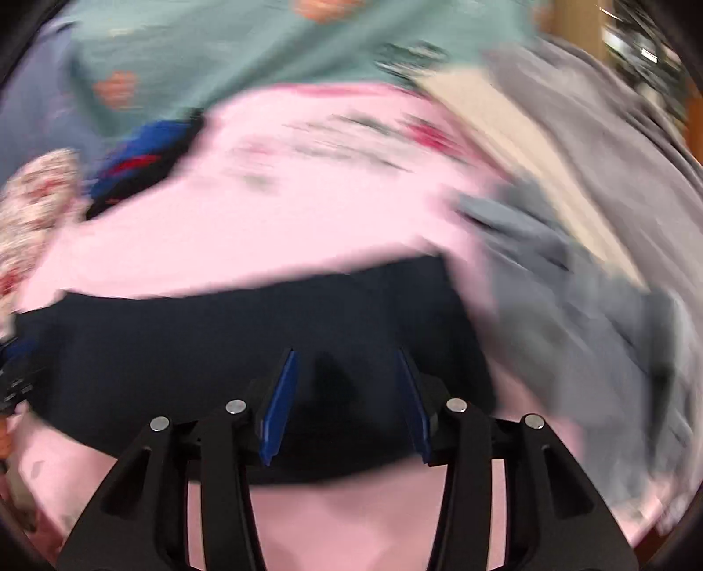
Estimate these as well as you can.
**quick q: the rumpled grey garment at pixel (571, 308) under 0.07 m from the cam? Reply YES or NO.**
NO

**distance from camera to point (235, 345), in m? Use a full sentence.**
The distance from the camera to point (235, 345) is 0.173 m.

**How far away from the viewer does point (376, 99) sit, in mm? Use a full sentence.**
Point (376, 99) sits 440 mm from the camera.

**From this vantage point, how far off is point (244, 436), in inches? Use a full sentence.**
From the lens, point (244, 436) is about 2.6 in away.

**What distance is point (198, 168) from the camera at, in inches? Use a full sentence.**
The z-distance from the camera to point (198, 168) is 14.8 in.

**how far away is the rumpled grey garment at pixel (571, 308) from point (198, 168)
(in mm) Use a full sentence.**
From point (198, 168) to the rumpled grey garment at pixel (571, 308) it is 517 mm.

